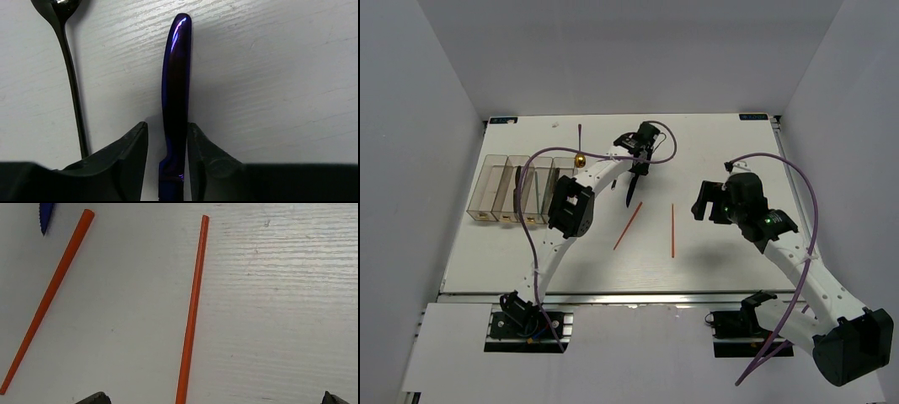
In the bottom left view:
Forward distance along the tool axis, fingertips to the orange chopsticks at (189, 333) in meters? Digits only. 0.125
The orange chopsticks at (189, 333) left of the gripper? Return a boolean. true
